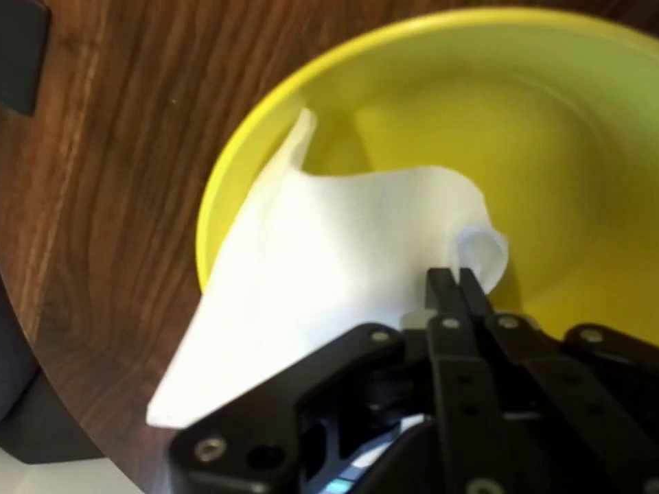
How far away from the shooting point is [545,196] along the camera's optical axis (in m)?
0.197

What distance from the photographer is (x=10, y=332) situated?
120.1 centimetres

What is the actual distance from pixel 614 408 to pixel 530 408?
1.8 cm

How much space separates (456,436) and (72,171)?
218 mm

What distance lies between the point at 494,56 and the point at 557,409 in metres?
0.112

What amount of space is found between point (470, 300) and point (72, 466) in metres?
1.522

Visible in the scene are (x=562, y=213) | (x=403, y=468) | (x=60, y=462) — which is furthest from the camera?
(x=60, y=462)

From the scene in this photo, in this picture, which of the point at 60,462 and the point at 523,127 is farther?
the point at 60,462

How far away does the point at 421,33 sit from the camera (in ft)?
0.368

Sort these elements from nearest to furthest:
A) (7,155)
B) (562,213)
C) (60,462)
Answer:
1. (562,213)
2. (7,155)
3. (60,462)

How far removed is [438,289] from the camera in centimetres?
15.0

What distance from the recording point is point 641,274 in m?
0.182

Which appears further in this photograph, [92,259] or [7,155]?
[92,259]

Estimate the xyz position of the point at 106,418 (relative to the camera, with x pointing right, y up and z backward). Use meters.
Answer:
(-0.152, -0.117, -0.353)

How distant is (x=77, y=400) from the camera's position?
346mm

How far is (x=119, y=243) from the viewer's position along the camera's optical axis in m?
0.256

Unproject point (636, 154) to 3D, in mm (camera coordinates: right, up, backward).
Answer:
(103, 31, -164)

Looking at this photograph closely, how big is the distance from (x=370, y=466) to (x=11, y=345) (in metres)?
1.350

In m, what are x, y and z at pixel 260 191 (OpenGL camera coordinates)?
(-0.022, 0.018, -0.167)

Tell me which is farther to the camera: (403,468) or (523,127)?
(523,127)

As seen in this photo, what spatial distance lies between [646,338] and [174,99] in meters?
0.203

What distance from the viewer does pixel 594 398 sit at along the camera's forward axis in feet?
0.291

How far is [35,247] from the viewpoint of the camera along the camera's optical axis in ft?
0.879
